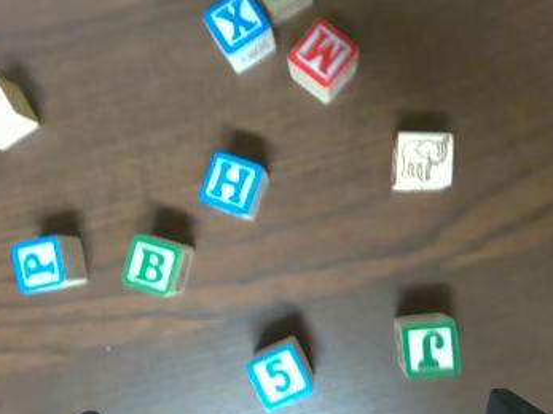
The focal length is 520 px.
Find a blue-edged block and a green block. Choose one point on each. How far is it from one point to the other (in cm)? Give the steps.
Blue-edged block: at (235, 180), depth ≈ 29.5 cm
Green block: at (426, 331), depth ≈ 28.6 cm
Difference in the image plane ≈ 13.6 cm
Depth difference = 29.5 - 28.6 = 0.9 cm
Straight-line distance = √(difference in the image plane² + depth difference²) = √(13.6² + 0.9²) = 13.6 cm
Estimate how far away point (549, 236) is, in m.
0.311
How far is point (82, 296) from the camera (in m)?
0.334
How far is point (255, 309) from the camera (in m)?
0.325
